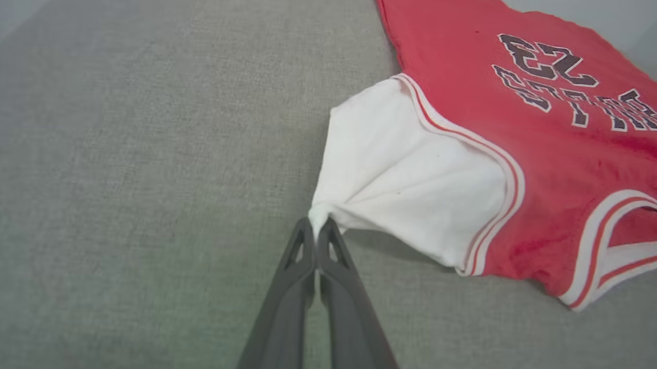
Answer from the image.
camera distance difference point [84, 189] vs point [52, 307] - 2.6 centimetres
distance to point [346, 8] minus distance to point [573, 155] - 10.0 centimetres
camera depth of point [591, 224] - 15.4 centimetres
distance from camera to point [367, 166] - 14.3 centimetres
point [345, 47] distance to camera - 23.9 centimetres
